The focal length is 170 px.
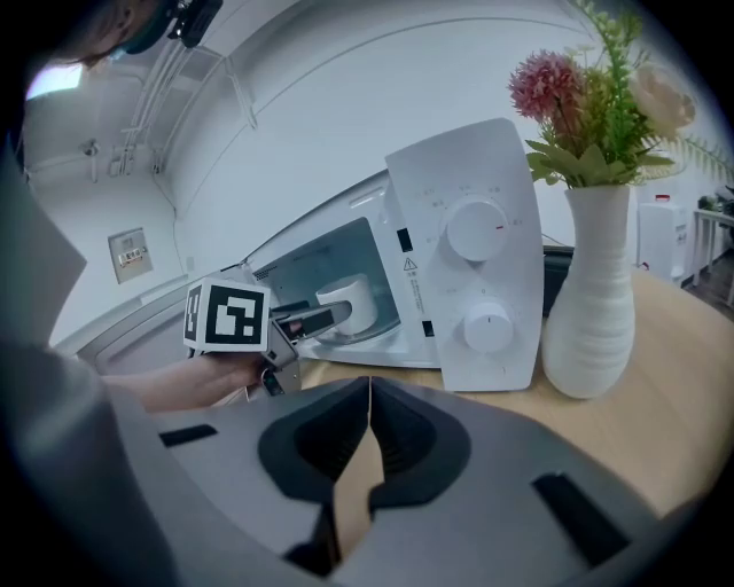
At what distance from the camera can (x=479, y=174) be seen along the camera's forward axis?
0.090m

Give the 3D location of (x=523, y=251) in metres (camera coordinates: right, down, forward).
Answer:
(0.108, -0.029, 0.097)

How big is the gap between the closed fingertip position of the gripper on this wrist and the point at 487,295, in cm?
11.1

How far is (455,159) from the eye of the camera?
92 millimetres

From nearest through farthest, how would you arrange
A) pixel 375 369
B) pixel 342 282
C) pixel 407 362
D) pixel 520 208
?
pixel 520 208 < pixel 407 362 < pixel 375 369 < pixel 342 282

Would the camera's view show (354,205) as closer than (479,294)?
No

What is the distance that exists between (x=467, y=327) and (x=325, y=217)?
0.187 meters

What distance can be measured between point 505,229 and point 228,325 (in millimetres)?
224

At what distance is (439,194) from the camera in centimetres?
10.7

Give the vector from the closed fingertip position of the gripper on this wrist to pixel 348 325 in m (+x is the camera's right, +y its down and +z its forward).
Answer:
(-0.033, 0.004, 0.190)

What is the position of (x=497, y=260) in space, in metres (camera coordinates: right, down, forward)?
(0.090, -0.023, 0.107)

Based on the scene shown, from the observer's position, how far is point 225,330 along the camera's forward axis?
12.5 cm

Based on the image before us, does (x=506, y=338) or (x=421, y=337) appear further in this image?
(x=421, y=337)

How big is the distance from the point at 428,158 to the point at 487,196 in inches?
1.89

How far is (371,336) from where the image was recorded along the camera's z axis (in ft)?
0.959

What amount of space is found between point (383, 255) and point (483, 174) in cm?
11.7

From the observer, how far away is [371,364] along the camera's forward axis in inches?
10.83

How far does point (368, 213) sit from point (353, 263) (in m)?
0.357

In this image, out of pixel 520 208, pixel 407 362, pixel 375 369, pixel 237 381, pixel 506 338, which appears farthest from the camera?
pixel 375 369

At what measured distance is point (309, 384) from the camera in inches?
11.81

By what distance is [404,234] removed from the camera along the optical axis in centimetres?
16.2

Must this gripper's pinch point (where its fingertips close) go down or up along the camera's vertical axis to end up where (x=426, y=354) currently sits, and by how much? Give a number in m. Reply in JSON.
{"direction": "down", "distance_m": 0.029}

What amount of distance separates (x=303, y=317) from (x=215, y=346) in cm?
9.7

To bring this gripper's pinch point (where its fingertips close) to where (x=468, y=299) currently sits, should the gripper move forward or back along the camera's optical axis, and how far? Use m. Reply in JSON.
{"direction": "forward", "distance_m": 0.022}

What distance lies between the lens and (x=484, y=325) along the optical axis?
0.119 meters

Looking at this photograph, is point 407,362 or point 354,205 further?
point 407,362

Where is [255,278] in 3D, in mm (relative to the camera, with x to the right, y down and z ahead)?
(-241, -30, 322)
